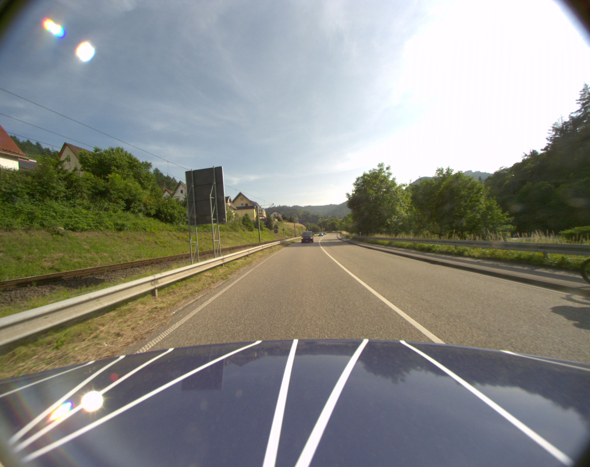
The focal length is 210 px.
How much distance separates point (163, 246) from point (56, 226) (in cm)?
786

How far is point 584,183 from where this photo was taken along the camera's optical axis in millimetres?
52525

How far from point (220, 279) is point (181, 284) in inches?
66.7

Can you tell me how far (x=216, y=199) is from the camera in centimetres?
996

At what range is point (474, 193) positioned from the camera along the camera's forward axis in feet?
102

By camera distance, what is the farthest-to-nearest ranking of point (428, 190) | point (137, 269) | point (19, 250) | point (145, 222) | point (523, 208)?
point (523, 208) > point (428, 190) > point (145, 222) > point (19, 250) > point (137, 269)

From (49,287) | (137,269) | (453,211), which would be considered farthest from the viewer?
(453,211)

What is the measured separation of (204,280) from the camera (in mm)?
6829

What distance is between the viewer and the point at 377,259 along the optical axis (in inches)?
508

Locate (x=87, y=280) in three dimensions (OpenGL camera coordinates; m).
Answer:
(-9.12, -1.93, -9.07)

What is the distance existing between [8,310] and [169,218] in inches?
881

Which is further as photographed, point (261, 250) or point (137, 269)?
point (261, 250)

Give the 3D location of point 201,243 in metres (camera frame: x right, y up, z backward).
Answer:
(-12.77, -1.09, -27.99)

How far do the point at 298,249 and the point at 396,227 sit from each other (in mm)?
16137

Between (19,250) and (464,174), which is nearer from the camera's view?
(19,250)

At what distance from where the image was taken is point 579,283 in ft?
16.4

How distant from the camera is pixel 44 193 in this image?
1568 centimetres

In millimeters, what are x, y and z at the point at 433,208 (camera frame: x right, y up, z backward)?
(25303, 4994, -38034)

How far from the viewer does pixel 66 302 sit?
476cm

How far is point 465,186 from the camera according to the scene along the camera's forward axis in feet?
104

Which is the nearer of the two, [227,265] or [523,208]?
[227,265]

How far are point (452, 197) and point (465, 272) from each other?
3143 centimetres

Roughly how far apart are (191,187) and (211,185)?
944mm
